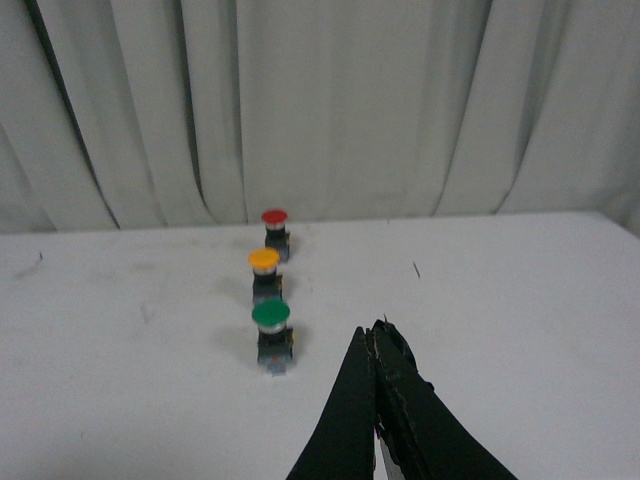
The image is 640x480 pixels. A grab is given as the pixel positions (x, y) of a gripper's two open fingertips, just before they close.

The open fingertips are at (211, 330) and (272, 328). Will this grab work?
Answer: No

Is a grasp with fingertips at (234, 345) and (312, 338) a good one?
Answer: Yes

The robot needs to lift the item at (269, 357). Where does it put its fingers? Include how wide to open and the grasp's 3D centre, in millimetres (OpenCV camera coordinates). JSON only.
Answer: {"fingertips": [[245, 334], [302, 332]], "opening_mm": 59, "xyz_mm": [-48, 91, 408]}

